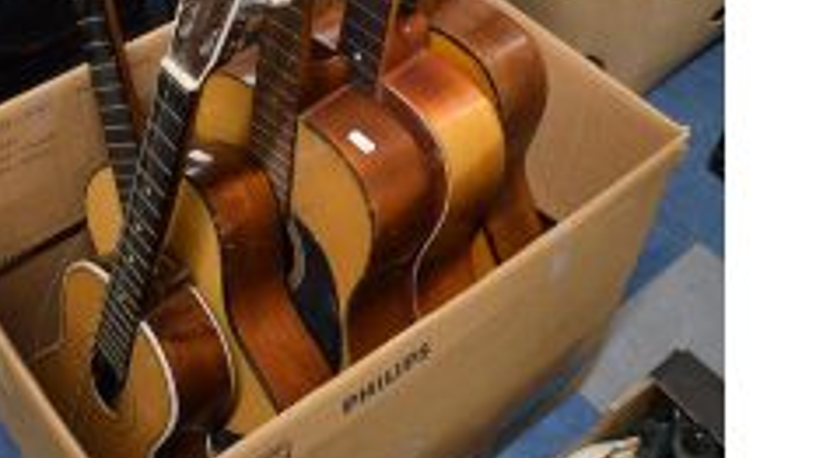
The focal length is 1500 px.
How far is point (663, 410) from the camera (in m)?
1.529
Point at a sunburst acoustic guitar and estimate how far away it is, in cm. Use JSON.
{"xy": [215, 173], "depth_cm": 144.5}
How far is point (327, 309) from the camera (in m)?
1.502
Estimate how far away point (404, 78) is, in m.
1.477
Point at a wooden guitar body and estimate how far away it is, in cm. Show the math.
Pixel: (450, 141)
Edges: (411, 15), (478, 277)
Span in pixels = sqrt((478 - 411)^2 + (277 - 15)^2) = 270 px
True span ≈ 26.8 cm
Depth = focal length * true span / span in pixels = 1500 * 26.8 / 270 = 148.9 cm
